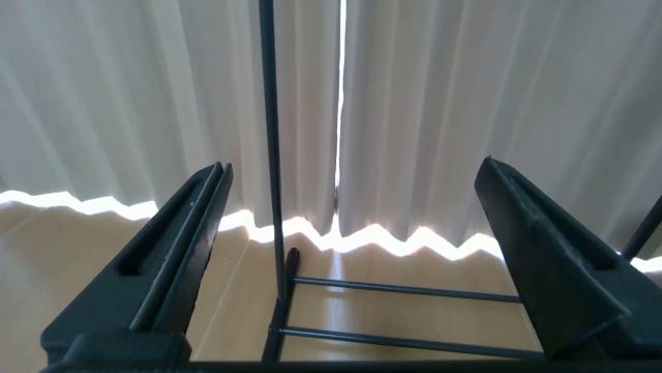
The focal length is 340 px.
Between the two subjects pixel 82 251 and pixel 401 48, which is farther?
pixel 82 251

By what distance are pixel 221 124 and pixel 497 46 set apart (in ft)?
2.397

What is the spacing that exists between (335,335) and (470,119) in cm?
63.7

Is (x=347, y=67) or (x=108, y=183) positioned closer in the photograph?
(x=347, y=67)

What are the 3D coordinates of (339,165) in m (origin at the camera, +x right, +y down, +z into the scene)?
(0.038, -0.059, 0.968)

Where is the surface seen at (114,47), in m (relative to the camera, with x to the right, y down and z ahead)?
(-0.559, -0.365, 0.884)

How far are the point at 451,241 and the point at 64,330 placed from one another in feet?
3.486

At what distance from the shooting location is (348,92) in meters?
0.844

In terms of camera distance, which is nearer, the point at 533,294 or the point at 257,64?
the point at 533,294

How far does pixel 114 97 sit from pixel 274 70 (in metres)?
0.659

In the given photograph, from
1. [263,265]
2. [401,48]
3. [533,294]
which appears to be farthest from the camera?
[263,265]

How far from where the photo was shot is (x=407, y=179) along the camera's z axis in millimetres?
947

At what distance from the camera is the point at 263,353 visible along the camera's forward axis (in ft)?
2.566

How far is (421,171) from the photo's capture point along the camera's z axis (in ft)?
3.060

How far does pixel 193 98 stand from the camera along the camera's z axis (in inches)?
37.03

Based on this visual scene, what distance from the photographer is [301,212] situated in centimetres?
110.7

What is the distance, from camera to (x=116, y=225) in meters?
1.117

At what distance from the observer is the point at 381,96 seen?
33.43 inches

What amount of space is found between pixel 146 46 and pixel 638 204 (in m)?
1.392

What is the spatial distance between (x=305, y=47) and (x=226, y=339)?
0.738 metres

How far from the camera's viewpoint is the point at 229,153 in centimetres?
102.7

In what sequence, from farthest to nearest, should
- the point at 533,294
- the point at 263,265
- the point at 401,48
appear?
the point at 263,265, the point at 401,48, the point at 533,294

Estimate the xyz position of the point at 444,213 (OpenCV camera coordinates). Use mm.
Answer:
(356, 85, 1017)
